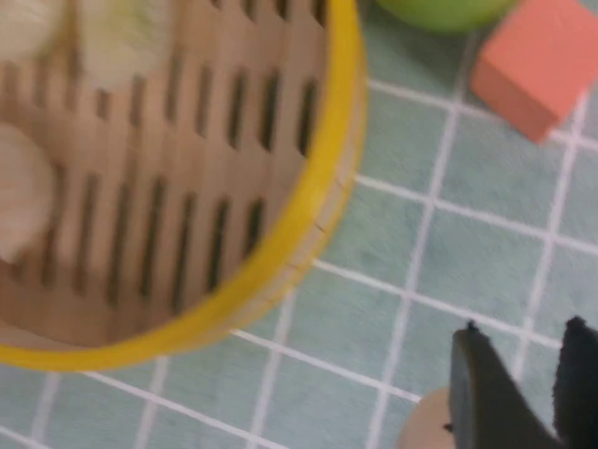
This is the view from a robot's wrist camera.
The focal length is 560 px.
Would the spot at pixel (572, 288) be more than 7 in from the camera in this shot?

Yes.

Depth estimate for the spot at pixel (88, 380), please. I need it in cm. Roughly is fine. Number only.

28

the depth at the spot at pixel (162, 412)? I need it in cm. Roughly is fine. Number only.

28

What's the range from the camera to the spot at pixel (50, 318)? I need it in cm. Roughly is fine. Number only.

24

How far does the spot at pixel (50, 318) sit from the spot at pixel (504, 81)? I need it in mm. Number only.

212

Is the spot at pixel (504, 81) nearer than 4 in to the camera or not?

No.

